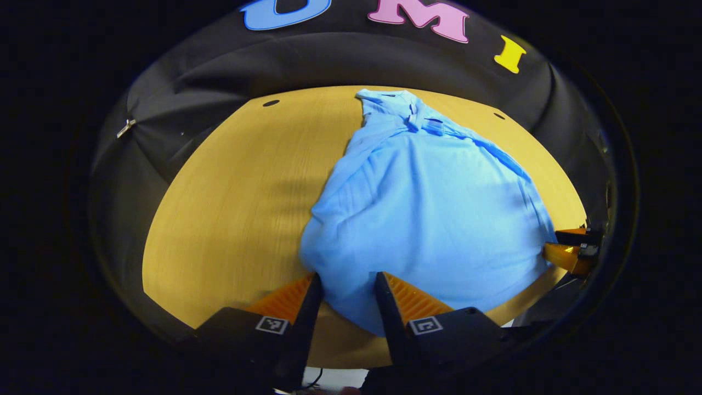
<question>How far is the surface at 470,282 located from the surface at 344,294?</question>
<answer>Straight line: 4.8 inches.</answer>
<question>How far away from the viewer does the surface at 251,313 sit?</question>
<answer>Depth: 2.5 inches.</answer>
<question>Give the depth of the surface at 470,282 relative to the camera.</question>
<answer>The surface at 470,282 sits about 4.8 inches away.</answer>
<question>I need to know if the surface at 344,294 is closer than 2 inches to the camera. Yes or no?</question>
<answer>no</answer>
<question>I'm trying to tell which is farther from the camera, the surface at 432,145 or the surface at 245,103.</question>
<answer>That would be the surface at 245,103.</answer>
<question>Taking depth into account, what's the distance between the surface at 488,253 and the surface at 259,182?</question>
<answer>Close to 11.9 inches.</answer>
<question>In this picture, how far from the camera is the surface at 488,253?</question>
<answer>The surface at 488,253 sits about 5.5 inches away.</answer>
